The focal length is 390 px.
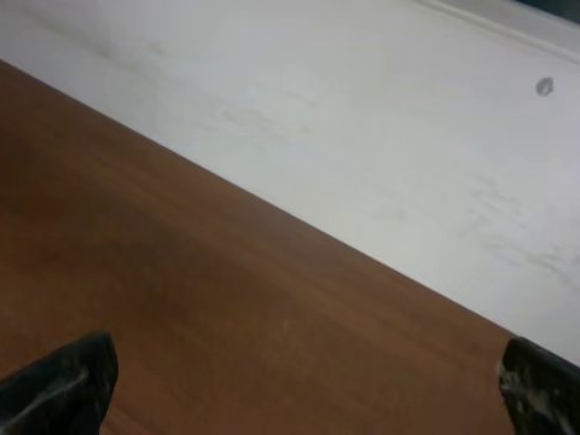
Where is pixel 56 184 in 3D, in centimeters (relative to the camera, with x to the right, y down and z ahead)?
(-35.0, -5.0, 60.6)

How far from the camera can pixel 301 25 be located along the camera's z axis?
50.8cm

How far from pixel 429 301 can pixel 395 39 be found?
1.243 ft

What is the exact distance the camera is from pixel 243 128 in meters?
0.634

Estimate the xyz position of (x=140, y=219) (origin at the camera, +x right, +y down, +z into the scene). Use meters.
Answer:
(-0.219, 0.003, 0.591)

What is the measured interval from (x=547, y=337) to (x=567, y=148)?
296 millimetres

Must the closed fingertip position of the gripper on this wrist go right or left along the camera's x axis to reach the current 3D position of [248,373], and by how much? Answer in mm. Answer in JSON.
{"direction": "left", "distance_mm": 52}

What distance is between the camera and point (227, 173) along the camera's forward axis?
696 mm

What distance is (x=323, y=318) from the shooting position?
0.527m

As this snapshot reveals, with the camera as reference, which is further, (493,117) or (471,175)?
(471,175)

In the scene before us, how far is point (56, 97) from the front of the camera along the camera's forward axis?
2.574ft

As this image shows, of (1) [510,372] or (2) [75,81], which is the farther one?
(2) [75,81]

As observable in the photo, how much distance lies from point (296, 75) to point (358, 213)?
0.224 metres

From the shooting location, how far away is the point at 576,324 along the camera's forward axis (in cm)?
52.6

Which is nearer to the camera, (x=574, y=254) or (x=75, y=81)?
(x=574, y=254)

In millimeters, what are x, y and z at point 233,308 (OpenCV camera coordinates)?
(-71, 117, 509)

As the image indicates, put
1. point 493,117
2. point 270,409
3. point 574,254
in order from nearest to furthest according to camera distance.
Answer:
1. point 270,409
2. point 493,117
3. point 574,254

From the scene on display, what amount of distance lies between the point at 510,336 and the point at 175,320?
0.486 m

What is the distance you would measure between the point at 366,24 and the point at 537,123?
23.2 cm

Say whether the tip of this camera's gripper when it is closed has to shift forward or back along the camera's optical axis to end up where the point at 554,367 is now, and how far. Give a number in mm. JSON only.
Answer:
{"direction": "back", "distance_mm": 20}

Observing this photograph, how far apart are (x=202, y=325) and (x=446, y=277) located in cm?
36.5

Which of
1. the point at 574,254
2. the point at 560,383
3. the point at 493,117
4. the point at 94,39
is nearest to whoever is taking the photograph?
the point at 560,383

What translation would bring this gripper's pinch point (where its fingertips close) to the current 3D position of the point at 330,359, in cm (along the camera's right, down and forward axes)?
(4.5, 14.1, 38.9)

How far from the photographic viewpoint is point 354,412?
1.438 ft

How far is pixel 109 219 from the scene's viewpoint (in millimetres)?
577

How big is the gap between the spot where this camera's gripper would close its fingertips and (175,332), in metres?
0.409

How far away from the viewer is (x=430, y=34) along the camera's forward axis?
0.441 m
